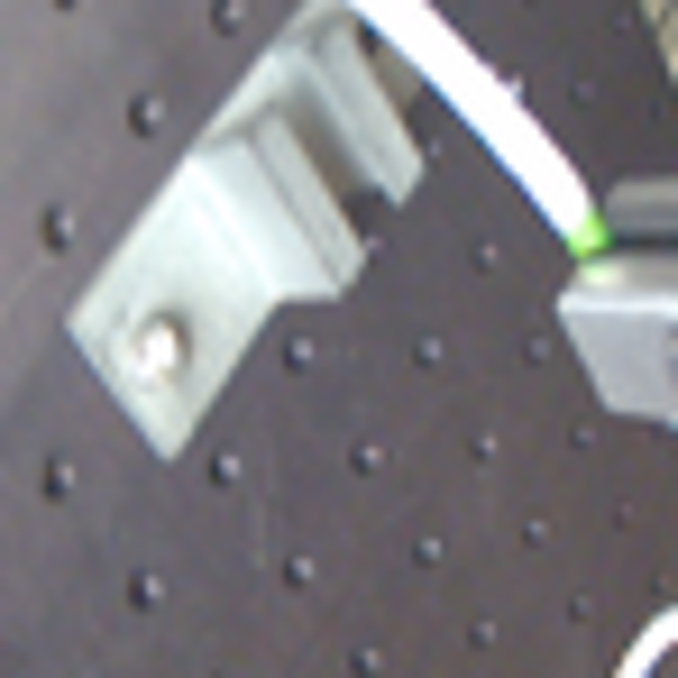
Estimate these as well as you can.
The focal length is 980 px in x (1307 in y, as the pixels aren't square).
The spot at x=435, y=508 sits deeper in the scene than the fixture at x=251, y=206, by 1.8 inches.
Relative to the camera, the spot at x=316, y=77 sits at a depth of 7.1 inches.
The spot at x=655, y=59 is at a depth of 10.5 inches.
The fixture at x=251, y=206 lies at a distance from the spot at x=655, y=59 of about 5.7 inches.
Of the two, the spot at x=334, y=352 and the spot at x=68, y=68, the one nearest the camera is the spot at x=68, y=68.
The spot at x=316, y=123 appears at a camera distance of 7.8 inches.
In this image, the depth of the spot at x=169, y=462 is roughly 7.4 inches.
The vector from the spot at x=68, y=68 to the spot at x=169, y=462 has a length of 2.4 inches.
